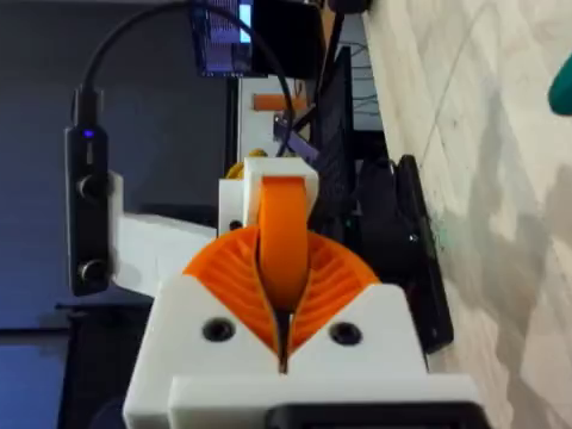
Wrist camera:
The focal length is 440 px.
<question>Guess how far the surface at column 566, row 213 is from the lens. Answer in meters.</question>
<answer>Estimated at 0.256 meters.</answer>
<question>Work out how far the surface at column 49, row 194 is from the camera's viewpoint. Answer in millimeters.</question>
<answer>2226 millimeters, roughly.</answer>
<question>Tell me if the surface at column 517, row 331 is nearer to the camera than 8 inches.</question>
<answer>No</answer>
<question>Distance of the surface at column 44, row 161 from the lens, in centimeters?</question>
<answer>Roughly 227.6 centimeters from the viewpoint.</answer>
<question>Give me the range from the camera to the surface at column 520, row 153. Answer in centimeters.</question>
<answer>Depth: 29.9 centimeters.</answer>
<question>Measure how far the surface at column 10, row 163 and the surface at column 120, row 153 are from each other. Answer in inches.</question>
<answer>They're about 22.1 inches apart.</answer>
